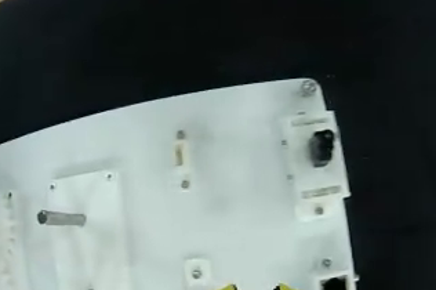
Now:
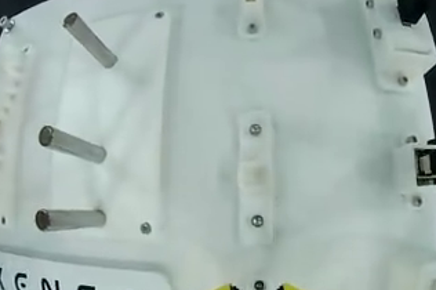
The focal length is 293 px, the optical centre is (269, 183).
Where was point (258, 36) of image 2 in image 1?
[191, 190]
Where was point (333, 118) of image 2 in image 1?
[258, 256]
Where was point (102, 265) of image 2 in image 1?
out of view
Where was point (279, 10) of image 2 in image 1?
[206, 156]
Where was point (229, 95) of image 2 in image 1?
[176, 246]
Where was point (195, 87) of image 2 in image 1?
[149, 240]
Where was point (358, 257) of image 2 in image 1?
out of view
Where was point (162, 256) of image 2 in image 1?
out of view
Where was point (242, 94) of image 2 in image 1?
[185, 244]
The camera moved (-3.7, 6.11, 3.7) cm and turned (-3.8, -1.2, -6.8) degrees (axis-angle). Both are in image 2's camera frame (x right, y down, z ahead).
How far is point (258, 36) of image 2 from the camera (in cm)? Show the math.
Same point in image 1: (191, 190)
Lens distortion: too large to triangulate
Depth ~ 13.6 cm
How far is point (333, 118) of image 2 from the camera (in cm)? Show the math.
Same point in image 1: (258, 256)
Lens distortion: small
Without the rotation = (258, 256) rotated by (3.8, 1.2, 6.8) degrees = (257, 234)
Disparity in y = 234 - 118 = 116 px
Pixels from centre = 234 - 183 = 51 px
Depth = (focal length * move down - pixels from centre * move ahead) / disparity = (293 * 6.11 - 51 * 3.7) / 116 = (1790.23 - 188.7) / 116 = 1601.53 / 116 = 13.8 cm
